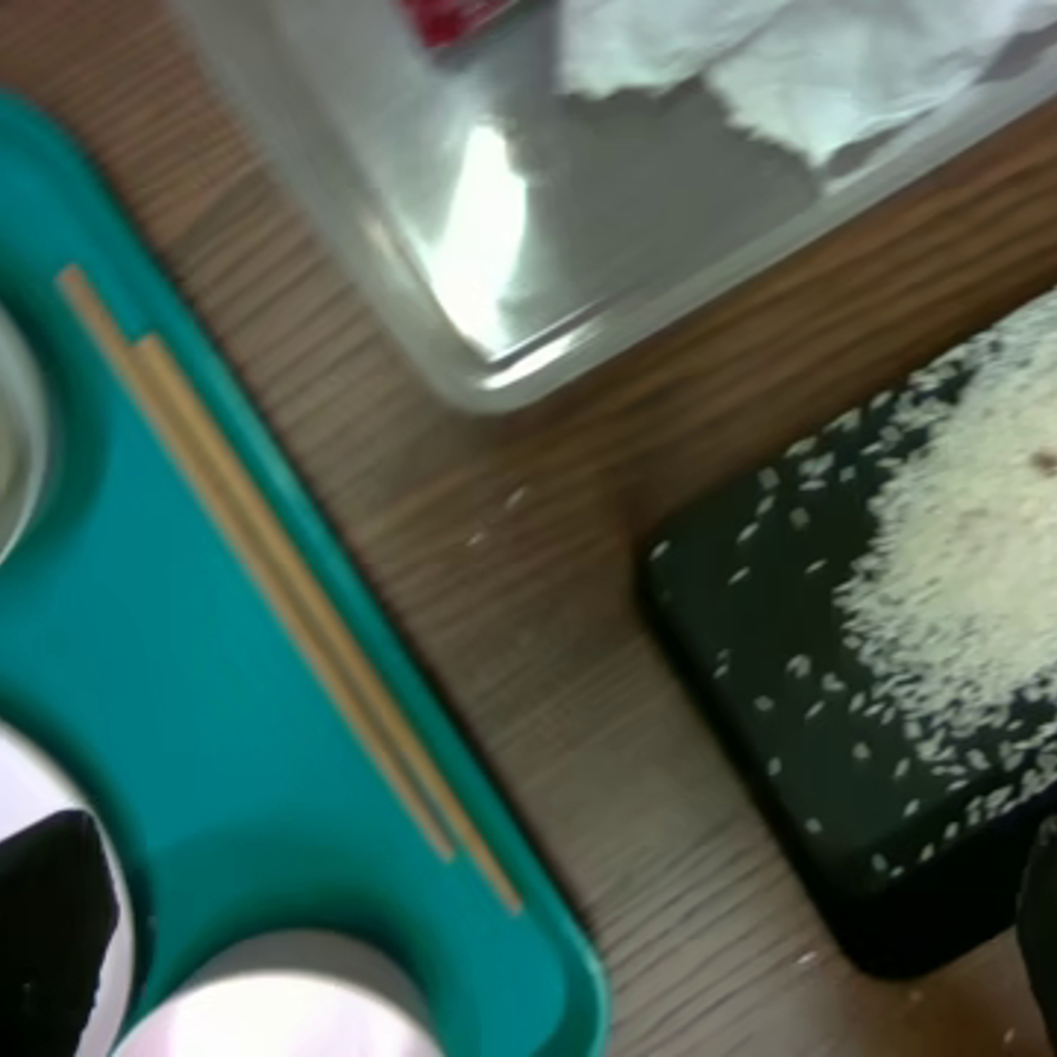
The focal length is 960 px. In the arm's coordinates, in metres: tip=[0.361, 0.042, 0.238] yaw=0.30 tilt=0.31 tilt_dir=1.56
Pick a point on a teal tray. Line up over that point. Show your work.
Teal tray: at (115, 644)
Going straight down, the gripper lands at: (497, 531)
Offset right in the image ≈ -0.133 m
Offset up in the image ≈ -0.038 m
Image right, in the arm's axes = (cos(yaw), sin(yaw)) = (cos(0.30), sin(0.30)) = (0.955, 0.296)
Image up, in the arm's axes = (-sin(yaw), cos(yaw)) = (-0.296, 0.955)
Move = offset right × image right + offset up × image up = -0.133 × (0.955, 0.296) + (-0.038) × (-0.296, 0.955) = (-0.116, -0.076) m
Goal = tip + move = (0.361, 0.042) + (-0.116, -0.076) = (0.245, -0.034) m
Distance to move = √((-0.116)² + (-0.076)²) = 0.139 m
Lined up to begin with (within 0.02 m)? 0.139 ≥ 0.02, so no
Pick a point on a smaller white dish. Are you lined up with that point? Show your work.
Smaller white dish: at (298, 996)
Going straight down, the gripper lands at: (497, 531)
Offset right in the image ≈ -0.067 m
Offset up in the image ≈ -0.145 m
Image right, in the arm's axes = (cos(yaw), sin(yaw)) = (cos(0.30), sin(0.30)) = (0.955, 0.296)
Image up, in the arm's axes = (-sin(yaw), cos(yaw)) = (-0.296, 0.955)
Move = offset right × image right + offset up × image up = -0.067 × (0.955, 0.296) + (-0.145) × (-0.296, 0.955) = (-0.021, -0.158) m
Goal = tip + move = (0.361, 0.042) + (-0.021, -0.158) = (0.340, -0.116) m
Distance to move = √((-0.021)² + (-0.158)²) = 0.159 m
Lined up (within 0.02 m)? 0.159 ≥ 0.02, so no
